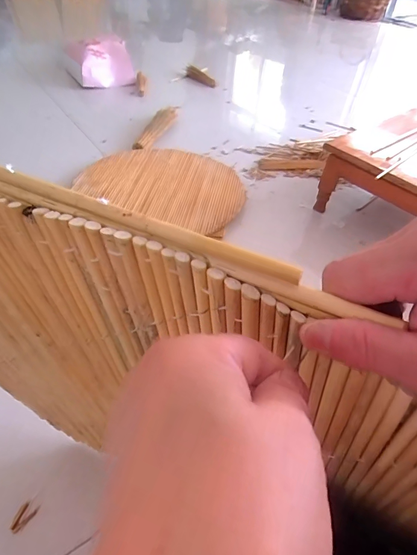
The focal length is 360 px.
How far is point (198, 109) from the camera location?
6.873ft

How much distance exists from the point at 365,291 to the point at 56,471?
0.66m

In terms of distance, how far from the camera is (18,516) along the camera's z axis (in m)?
0.57

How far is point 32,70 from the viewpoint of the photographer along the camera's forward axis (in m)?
1.77

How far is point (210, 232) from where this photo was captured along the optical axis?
1.08 m

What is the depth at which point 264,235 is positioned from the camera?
3.785 feet

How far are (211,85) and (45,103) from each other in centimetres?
88.7

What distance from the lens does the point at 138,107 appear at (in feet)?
6.48

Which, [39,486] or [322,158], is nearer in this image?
[39,486]

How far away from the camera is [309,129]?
1.71m

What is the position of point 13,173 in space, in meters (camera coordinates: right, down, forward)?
(-0.107, -0.057, 0.196)

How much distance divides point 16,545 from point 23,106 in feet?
6.14

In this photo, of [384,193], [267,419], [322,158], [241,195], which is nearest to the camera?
[267,419]

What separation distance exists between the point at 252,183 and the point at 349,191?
1.227 feet

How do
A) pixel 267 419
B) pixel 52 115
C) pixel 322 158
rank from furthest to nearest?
pixel 52 115, pixel 322 158, pixel 267 419

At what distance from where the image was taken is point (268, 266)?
0.16 meters

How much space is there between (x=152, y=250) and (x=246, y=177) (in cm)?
127.4

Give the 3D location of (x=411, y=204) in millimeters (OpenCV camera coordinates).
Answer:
(564, -201, 991)

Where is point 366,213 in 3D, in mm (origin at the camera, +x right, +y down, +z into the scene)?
(546, -219, 1234)

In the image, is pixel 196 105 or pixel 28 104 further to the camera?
pixel 196 105

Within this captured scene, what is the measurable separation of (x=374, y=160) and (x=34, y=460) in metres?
1.10

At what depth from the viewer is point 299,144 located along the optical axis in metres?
1.59

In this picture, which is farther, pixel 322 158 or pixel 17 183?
pixel 322 158
